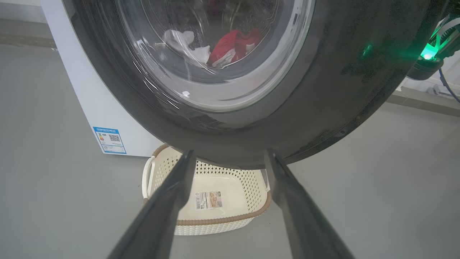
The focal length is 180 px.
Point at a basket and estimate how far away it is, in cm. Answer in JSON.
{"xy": [230, 186], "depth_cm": 57.3}
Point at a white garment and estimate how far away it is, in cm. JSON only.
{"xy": [197, 56], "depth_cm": 42.6}
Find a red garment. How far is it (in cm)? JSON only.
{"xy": [237, 44], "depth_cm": 43.6}
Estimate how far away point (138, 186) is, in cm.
51.7
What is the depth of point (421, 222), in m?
0.596
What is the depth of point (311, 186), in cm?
63.4
